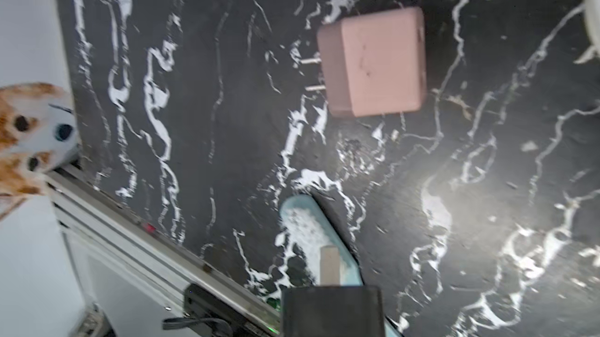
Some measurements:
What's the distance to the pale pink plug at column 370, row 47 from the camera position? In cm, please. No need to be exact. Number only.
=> 14
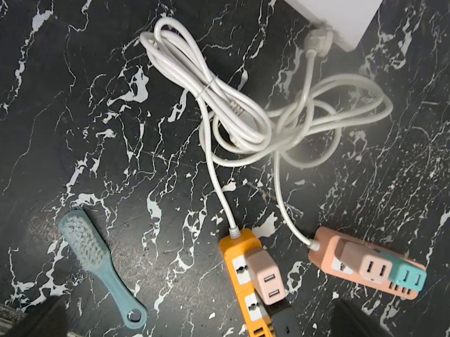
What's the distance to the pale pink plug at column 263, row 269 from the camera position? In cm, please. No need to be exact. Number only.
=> 29
